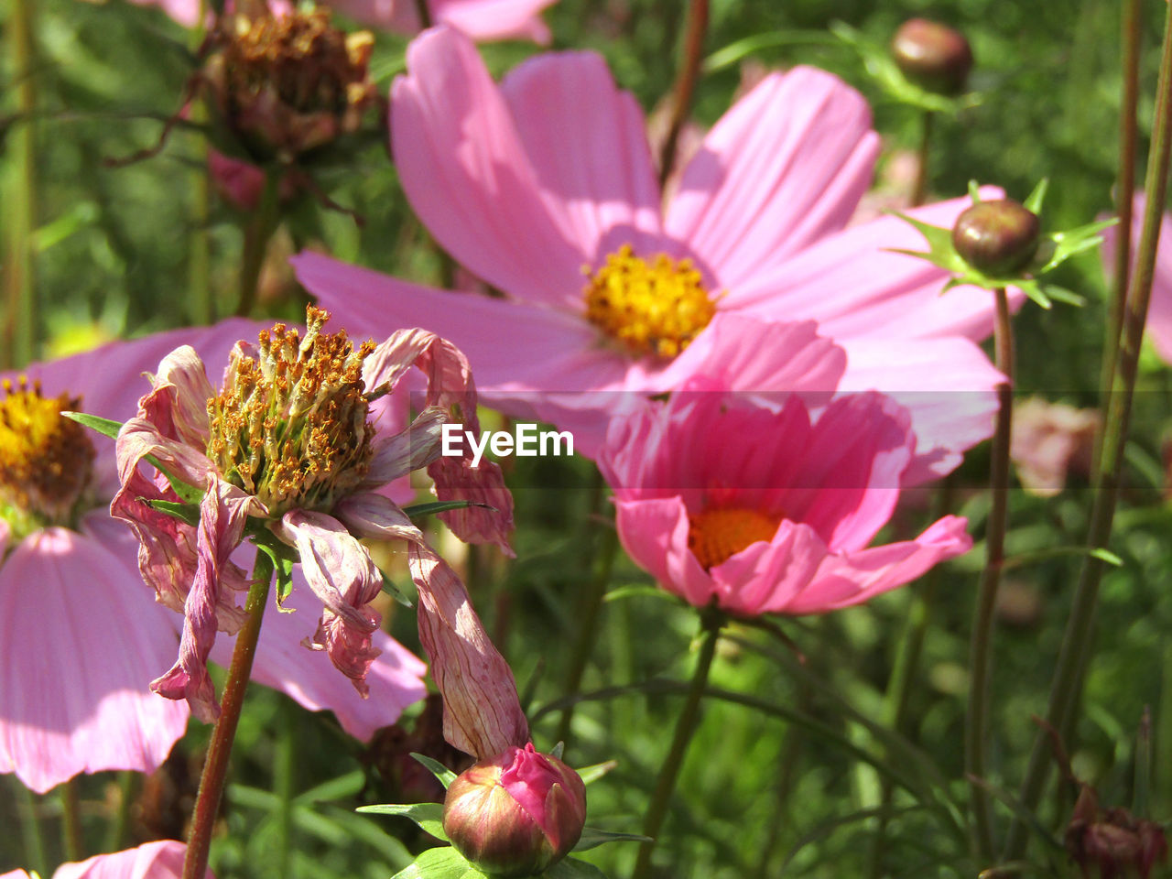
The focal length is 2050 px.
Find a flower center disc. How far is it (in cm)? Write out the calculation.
Position in the image: (648, 302)
Opposite edges: (586, 285), (710, 319)
Size in pixels = √((710 - 586)² + (319 - 285)²) = 129 px
Physical size ≈ 1.6 cm
Depth = focal length × physical size / size in pixels = 2050 × 1.6 / 129 = 25.4 cm
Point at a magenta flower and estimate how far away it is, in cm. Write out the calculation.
Position in the image: (656, 262)
Opposite edges: (405, 185), (991, 326)
Size in pixels = √((991 - 405)² + (326 - 185)²) = 603 px
Physical size ≈ 7.7 cm
Depth = focal length × physical size / size in pixels = 2050 × 7.7 / 603 = 26.2 cm
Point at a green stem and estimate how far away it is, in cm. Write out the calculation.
Position in the image: (988, 582)
Opposite edges: (979, 854), (1003, 287)
Size in pixels = √((1003 - 979)² + (854 - 287)²) = 568 px
Physical size ≈ 5.9 cm
Depth = focal length × physical size / size in pixels = 2050 × 5.9 / 568 = 21.3 cm
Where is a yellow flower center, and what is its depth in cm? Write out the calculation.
Position in the image: (294, 418)
Opposite edges: (273, 515), (318, 309)
Size in pixels = √((318 - 273)² + (515 - 309)²) = 211 px
Physical size ≈ 1.8 cm
Depth = focal length × physical size / size in pixels = 2050 × 1.8 / 211 = 17.5 cm
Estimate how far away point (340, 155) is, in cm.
24.6
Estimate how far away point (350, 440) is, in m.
0.180
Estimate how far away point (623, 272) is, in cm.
26.5
